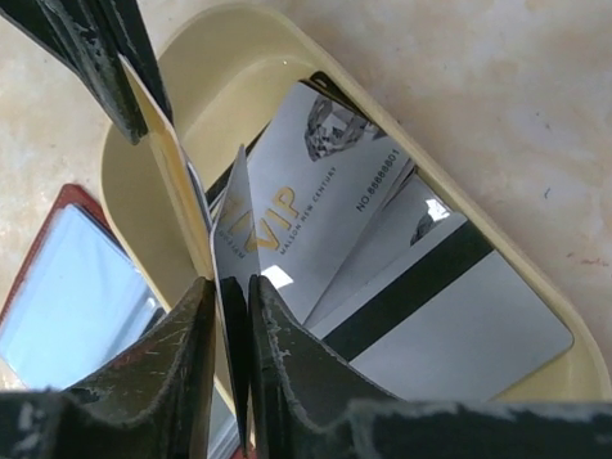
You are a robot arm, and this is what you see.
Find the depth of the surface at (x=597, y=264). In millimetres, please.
~184 millimetres
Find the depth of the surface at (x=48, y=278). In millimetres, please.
~269 millimetres
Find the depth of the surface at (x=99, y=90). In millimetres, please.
~140 millimetres
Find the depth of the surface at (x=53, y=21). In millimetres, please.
~141 millimetres
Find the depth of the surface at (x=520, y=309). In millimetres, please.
~187 millimetres
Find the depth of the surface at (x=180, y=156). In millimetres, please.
~140 millimetres
